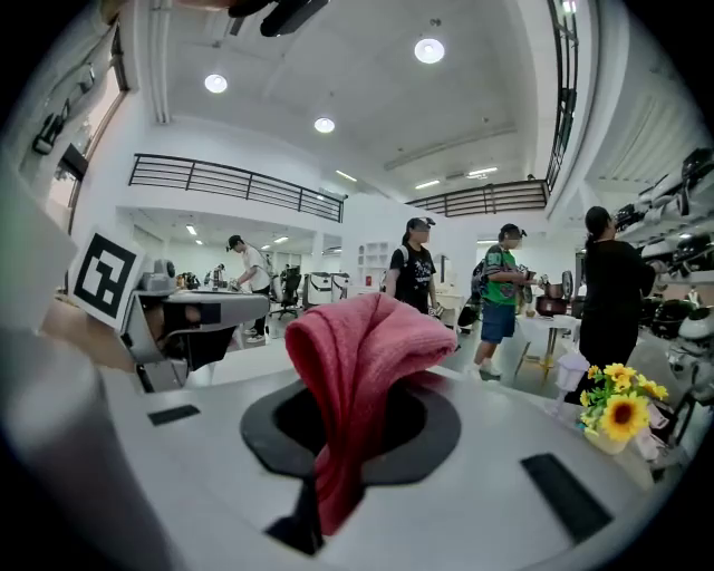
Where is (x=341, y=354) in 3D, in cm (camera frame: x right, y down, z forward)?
(-0.6, 3.3, 7.0)

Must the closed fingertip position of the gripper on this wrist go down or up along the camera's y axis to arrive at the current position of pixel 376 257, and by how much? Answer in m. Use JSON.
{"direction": "up", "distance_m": 0.592}

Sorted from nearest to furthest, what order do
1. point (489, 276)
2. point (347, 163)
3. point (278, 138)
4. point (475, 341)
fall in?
point (489, 276), point (475, 341), point (278, 138), point (347, 163)

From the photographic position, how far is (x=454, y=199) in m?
4.182

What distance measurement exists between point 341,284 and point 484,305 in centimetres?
356.9

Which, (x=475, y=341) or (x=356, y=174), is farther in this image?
(x=356, y=174)

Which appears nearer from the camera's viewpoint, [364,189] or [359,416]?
[359,416]

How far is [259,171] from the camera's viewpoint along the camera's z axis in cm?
363.5

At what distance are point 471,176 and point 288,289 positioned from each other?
6464 mm

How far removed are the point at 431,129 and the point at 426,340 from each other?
616.1 cm

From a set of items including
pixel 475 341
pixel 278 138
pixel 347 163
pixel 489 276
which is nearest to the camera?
pixel 489 276

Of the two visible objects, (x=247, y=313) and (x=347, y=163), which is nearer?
(x=247, y=313)

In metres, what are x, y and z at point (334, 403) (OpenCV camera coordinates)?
(-0.010, 0.056, 0.065)

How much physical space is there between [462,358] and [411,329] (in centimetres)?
260.7

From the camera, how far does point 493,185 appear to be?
3.474 meters

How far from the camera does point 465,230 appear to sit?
3.189 meters

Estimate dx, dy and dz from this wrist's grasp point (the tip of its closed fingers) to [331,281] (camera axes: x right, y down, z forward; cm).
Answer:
(-64.9, 2.8, 437.6)

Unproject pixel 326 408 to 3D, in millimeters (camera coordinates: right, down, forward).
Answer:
(-14, 60, 66)

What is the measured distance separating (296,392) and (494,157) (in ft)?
22.498

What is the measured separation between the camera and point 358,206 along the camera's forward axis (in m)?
4.856

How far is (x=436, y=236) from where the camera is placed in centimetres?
354.3

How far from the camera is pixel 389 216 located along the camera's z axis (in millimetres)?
4139

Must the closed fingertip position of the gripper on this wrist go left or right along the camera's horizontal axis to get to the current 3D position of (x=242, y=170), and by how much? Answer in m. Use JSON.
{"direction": "left", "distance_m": 2.836}

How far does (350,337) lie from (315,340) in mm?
19

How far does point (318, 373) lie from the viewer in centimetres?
6.9

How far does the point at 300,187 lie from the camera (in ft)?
14.451

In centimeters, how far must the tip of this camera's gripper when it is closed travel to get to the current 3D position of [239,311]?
10.8
